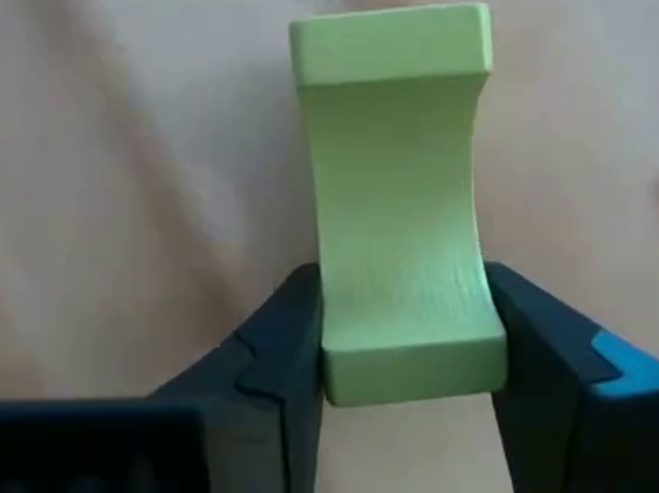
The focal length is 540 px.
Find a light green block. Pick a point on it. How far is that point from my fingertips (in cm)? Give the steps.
Where the fingertips would meet: at (403, 289), depth ≈ 10.9 cm
Light green block: at (393, 65), depth ≈ 8.0 cm
Forward = object depth - fingertip depth = 8.0 - 10.9 = -2.9 cm
Right of the fingertips ≈ -0.4 cm
Down from the fingertips ≈ -3.8 cm
Distance = sqrt(forward^2 + right^2 + down^2) = sqrt((-2.9)^2 + (-0.4)^2 + (-3.8)^2) = 4.8 cm
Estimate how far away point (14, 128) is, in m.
0.11
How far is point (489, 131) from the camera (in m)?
0.11
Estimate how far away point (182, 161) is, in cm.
10.9
